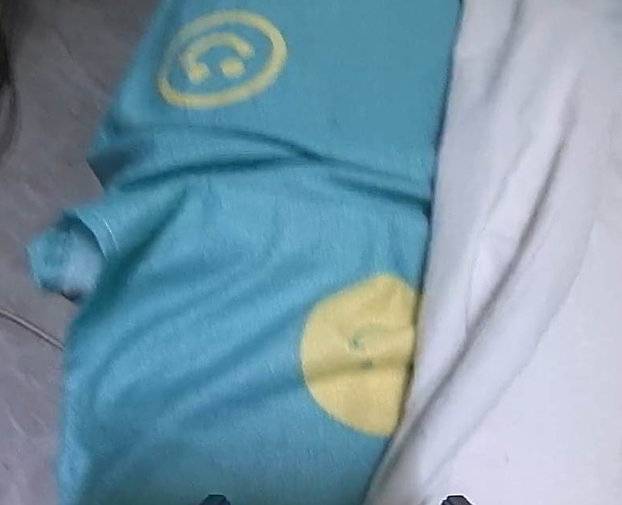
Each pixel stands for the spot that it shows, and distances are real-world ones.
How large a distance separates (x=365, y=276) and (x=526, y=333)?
0.222 feet

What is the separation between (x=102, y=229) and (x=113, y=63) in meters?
0.69

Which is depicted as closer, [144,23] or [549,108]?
[549,108]

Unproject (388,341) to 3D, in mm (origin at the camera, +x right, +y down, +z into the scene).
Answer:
(29, 33, 218)

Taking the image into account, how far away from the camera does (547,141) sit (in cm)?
28.6

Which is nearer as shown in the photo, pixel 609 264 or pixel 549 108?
pixel 609 264

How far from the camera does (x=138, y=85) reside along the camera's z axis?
32.8 centimetres

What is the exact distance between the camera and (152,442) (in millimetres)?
200

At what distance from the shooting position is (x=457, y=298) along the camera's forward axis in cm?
22.1

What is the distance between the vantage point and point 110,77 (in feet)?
2.60

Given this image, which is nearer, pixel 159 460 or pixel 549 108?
pixel 159 460

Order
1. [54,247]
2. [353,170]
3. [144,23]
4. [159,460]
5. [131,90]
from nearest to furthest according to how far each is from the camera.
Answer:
1. [159,460]
2. [54,247]
3. [353,170]
4. [131,90]
5. [144,23]

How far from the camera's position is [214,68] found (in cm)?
30.7

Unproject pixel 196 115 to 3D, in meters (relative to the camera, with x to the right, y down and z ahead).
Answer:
(-0.056, -0.069, 0.283)

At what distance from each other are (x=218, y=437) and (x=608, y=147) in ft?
0.86

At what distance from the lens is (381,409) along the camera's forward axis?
21.2cm

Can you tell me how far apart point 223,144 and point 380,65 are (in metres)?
0.10

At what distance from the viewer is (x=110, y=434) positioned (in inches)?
8.21

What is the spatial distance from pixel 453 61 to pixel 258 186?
0.13 meters

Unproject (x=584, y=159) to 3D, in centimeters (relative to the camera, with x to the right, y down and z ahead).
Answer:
(14.3, -5.4, 28.9)

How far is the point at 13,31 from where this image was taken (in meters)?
0.81

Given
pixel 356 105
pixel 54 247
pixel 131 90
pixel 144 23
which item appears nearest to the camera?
pixel 54 247

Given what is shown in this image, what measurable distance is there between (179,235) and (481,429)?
0.14 meters
